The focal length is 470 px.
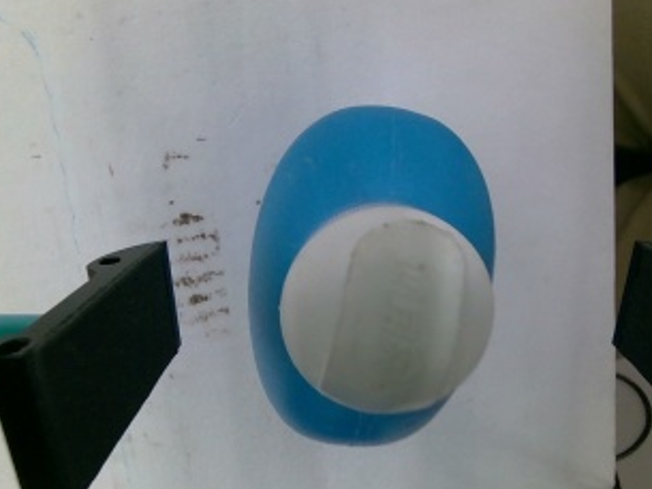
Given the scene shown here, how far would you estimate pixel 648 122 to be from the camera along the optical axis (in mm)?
388

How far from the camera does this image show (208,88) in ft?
0.817

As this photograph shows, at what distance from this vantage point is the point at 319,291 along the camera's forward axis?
0.209 ft

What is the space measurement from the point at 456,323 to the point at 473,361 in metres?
0.010

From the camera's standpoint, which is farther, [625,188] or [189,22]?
[625,188]

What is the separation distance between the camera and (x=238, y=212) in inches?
10.17

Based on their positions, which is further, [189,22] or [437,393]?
[189,22]

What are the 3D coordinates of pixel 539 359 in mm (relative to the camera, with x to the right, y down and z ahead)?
(127, 69, 267)

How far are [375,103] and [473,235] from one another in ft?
0.572

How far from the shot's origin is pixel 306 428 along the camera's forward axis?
111 mm

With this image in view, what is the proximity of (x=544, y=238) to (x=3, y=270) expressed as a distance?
0.303m

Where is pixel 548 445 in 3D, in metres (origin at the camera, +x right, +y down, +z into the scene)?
(0.137, 0.124, 0.275)

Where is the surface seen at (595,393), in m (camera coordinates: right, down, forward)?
(0.164, 0.091, 0.270)

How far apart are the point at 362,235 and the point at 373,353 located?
0.016 m

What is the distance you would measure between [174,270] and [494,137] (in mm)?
192

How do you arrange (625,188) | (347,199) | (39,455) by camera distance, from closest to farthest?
(39,455) → (347,199) → (625,188)

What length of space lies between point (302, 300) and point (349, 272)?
0.033 ft

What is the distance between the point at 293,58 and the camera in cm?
24.6

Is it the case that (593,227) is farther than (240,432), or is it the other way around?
(240,432)

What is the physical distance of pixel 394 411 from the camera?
0.070 m

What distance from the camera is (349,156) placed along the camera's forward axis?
8.8cm

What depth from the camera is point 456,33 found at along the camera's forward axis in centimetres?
24.2

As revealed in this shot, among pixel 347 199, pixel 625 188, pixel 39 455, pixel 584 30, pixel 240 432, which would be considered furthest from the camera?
pixel 625 188
